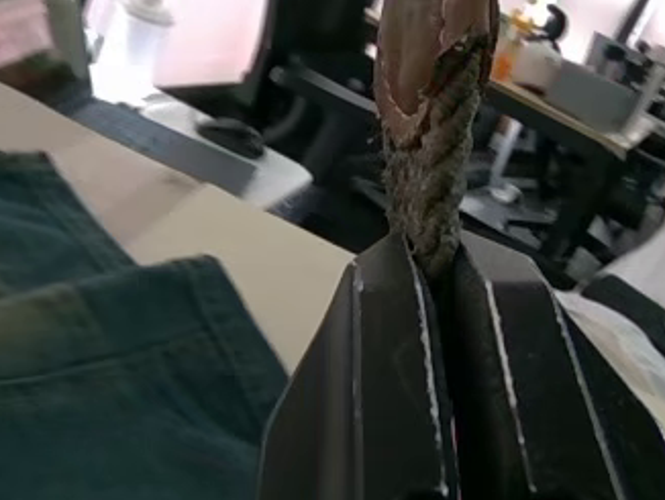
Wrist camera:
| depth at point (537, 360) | 6.9 cm |
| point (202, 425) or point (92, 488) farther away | point (202, 425) |
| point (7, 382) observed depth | 29.8 cm |
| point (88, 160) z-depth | 53.7 cm |
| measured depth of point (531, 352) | 7.0 cm |
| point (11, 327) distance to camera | 31.8 cm |
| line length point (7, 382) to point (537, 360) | 27.0 cm |
